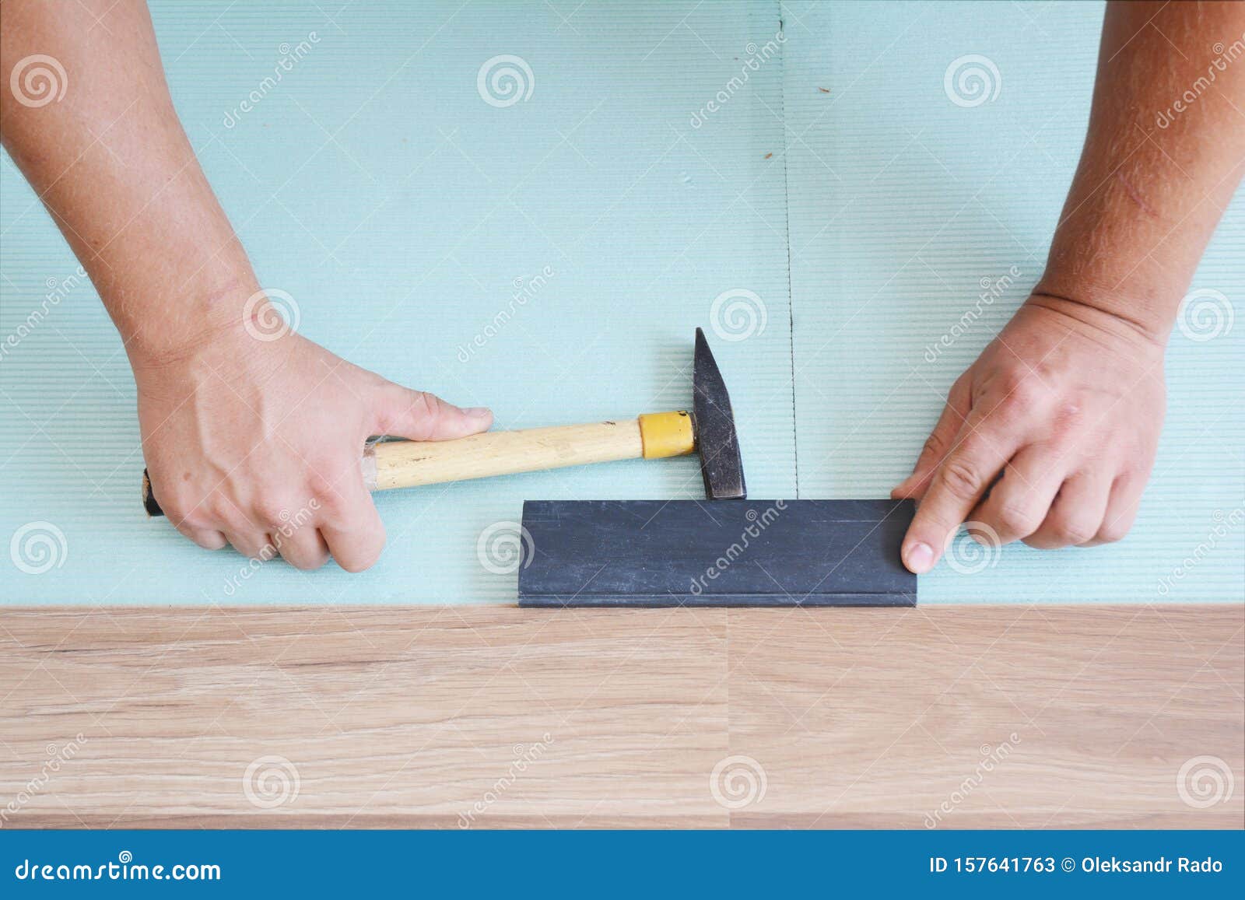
[request] What length does the black tapping block at (713, 553) have? I need it in cm.
[reply] About 18.0 cm
[request] What length does the hammer head at (715, 428) have? I need it in cm.
[reply] About 8.6 cm
[request] What length does the hammer at (572, 443) have? I need it in cm.
[reply] About 29.3 cm
